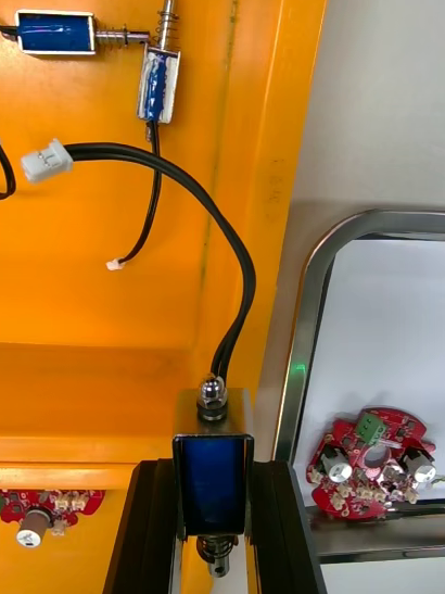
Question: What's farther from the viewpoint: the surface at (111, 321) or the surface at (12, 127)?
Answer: surface at (111, 321)

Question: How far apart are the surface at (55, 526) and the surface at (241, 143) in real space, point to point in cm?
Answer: 26.6

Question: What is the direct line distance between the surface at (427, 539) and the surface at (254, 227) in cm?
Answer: 29.8

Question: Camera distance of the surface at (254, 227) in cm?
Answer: 15.6

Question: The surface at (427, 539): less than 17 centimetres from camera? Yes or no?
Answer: no

